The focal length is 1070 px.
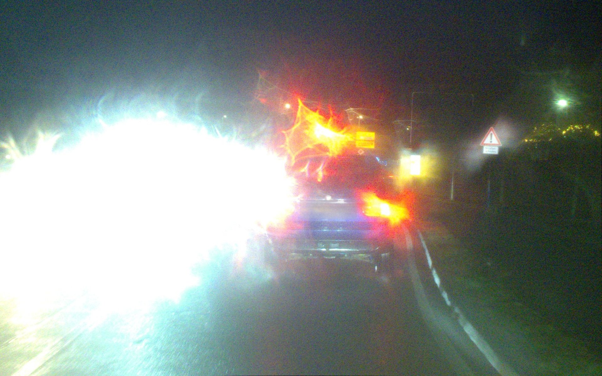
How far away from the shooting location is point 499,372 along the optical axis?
8232mm

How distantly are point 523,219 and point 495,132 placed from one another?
357cm

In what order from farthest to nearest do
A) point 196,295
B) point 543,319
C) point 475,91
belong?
point 475,91, point 196,295, point 543,319

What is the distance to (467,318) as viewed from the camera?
10732mm

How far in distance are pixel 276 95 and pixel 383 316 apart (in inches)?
151

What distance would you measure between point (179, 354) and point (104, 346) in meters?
0.85

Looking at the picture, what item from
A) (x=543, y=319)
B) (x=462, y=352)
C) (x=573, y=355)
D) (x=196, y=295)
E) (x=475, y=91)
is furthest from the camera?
(x=475, y=91)

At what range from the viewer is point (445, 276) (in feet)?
45.6

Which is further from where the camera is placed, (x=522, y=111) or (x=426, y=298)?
(x=522, y=111)

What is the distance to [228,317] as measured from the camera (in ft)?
35.0

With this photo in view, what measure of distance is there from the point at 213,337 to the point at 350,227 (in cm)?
458

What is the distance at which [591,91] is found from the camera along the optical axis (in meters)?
33.4

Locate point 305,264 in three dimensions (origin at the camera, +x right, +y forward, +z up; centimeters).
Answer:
(9, 1392, -104)

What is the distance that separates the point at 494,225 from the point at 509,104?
15.7ft

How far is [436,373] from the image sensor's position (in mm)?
8115

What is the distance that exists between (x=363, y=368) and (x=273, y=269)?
567 centimetres

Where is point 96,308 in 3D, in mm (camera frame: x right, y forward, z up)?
(-2142, 11348, -1306)

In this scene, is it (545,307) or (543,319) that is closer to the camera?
(543,319)

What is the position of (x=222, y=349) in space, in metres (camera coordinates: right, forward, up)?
(-0.63, 8.91, -1.36)

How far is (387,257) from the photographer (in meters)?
13.8

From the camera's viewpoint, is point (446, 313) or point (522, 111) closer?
point (446, 313)

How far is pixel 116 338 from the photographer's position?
31.3 feet

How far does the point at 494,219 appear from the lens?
42.2 metres
